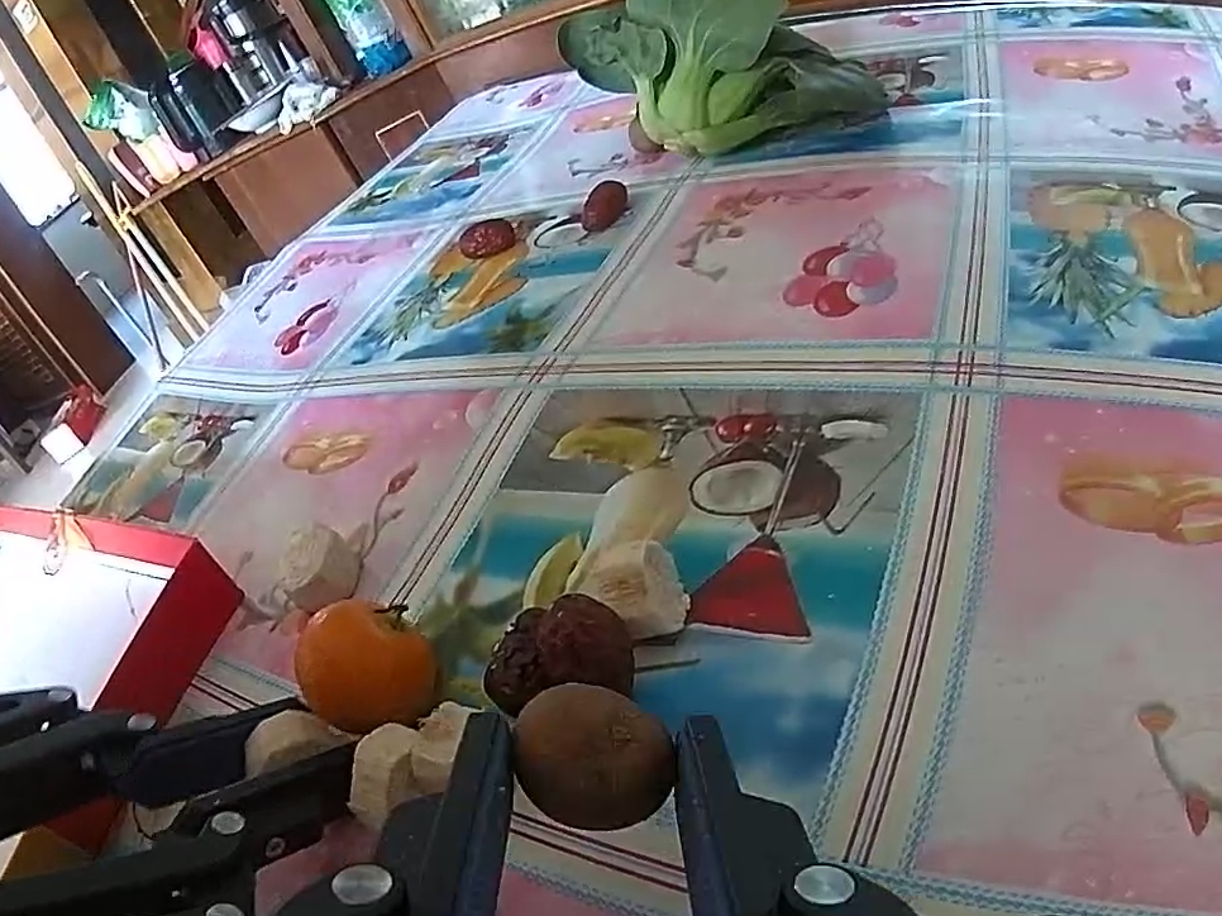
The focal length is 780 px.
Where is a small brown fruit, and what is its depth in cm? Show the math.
Location: (597, 761)
Opposite edges: (595, 686), (595, 830)
Size in the image = 830 - 686 = 144 px
Physical size ≈ 2.2 cm
Distance = focal length * physical size / size in the image = 780 * 2.2 / 144 = 11.9 cm
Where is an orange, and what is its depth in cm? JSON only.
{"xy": [364, 669], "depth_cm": 17.2}
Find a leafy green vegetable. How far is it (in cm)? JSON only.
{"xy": [716, 75], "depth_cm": 32.0}
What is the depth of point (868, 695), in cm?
14.9
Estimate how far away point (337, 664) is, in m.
0.173
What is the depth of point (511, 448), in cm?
24.9
